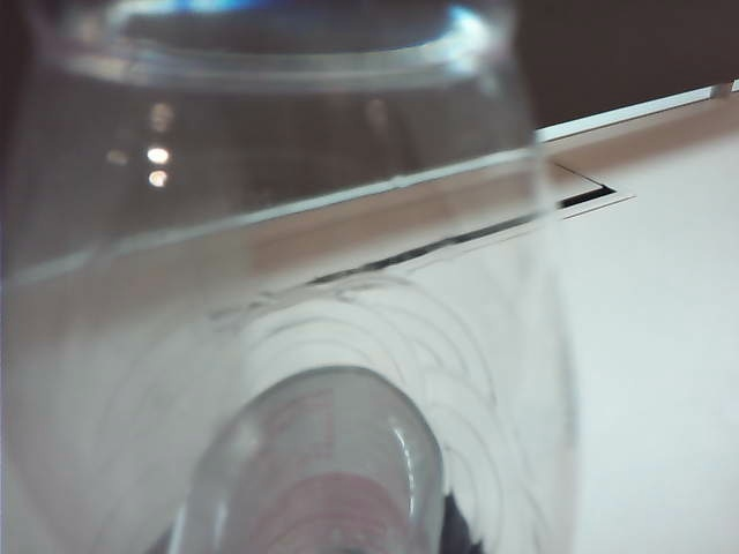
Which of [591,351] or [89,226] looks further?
[89,226]

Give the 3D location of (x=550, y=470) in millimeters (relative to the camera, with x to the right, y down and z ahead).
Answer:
(81, 92, 251)

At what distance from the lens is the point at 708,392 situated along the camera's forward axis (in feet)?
0.926

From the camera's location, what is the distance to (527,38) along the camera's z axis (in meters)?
0.513

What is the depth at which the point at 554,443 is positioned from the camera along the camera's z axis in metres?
0.263

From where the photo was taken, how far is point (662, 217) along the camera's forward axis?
443 millimetres

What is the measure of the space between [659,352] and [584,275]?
0.087m

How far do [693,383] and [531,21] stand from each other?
0.373m

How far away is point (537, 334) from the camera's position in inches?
13.11

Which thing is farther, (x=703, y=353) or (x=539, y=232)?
(x=539, y=232)

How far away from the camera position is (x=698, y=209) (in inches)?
17.66

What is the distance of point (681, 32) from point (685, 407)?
1.633 feet

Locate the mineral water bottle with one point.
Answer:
[290,347]

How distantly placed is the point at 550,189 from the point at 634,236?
10.4cm

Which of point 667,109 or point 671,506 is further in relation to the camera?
point 667,109

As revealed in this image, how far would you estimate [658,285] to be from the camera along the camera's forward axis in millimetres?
365

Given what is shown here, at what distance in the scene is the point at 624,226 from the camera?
0.437 metres

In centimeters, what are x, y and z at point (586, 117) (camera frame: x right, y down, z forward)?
(23.6, -18.4, 60.1)
